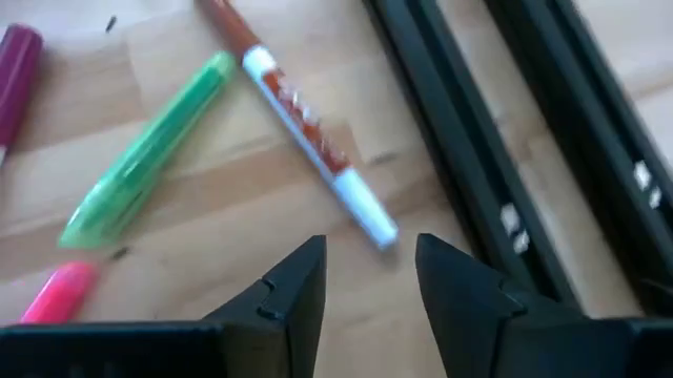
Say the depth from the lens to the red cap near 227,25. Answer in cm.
13.9 cm
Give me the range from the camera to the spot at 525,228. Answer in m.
0.124 m
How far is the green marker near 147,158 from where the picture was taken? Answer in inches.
4.8 in
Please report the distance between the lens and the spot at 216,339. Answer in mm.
35 mm
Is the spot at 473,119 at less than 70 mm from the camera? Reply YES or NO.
NO
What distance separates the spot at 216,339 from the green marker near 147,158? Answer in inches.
4.2 in
